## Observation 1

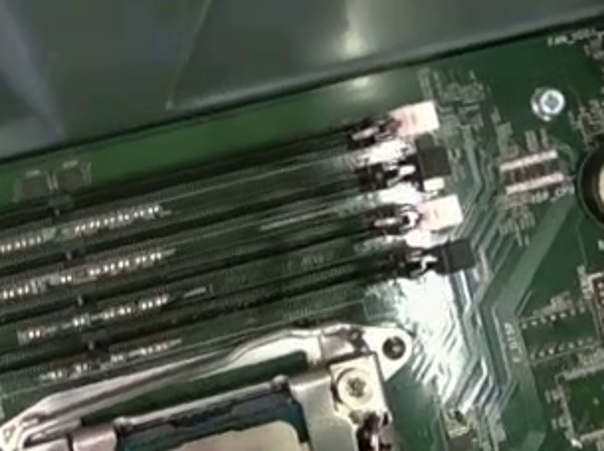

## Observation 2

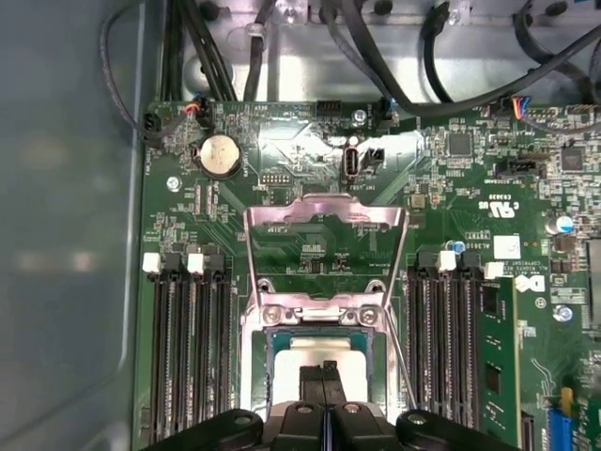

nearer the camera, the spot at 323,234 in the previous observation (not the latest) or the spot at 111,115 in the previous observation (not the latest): The spot at 111,115 in the previous observation (not the latest).
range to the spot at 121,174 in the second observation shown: 17.4 centimetres.
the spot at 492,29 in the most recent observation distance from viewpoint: 21.1 centimetres.
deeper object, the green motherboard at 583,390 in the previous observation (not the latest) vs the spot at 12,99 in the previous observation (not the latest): The green motherboard at 583,390 in the previous observation (not the latest).
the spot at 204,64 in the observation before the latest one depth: 12.7 centimetres.
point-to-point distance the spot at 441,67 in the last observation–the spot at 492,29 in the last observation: 3.8 centimetres.
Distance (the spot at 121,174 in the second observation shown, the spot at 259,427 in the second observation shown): 13.1 centimetres.
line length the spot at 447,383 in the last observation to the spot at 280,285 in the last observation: 9.3 centimetres.
